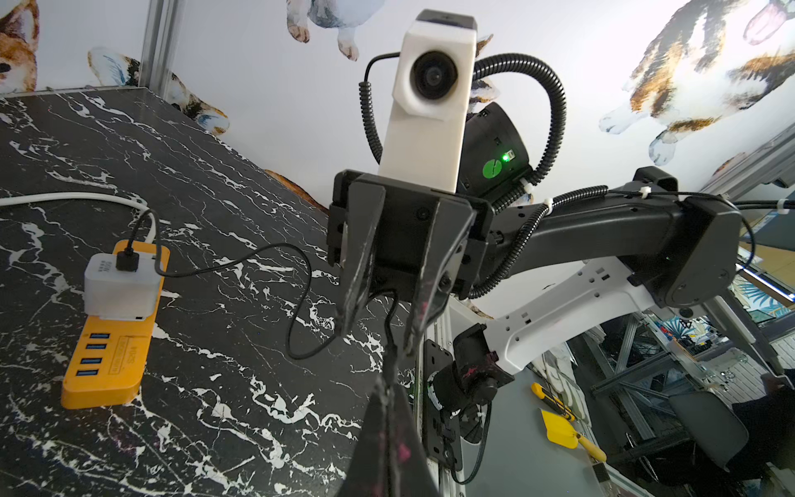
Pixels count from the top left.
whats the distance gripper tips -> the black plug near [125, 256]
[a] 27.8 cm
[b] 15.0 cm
a
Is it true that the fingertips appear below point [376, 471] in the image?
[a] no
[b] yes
a
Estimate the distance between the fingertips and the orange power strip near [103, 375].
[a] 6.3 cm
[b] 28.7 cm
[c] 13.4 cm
b
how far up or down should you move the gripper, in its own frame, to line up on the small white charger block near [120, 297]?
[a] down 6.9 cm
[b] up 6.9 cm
a
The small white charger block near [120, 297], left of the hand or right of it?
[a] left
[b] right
a
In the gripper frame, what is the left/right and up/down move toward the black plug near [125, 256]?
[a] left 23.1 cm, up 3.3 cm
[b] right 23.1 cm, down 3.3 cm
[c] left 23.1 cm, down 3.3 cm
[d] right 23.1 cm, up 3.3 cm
c
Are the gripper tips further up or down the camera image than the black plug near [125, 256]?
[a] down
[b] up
a
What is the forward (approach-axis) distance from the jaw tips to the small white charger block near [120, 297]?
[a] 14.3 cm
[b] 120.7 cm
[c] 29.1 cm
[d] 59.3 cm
a
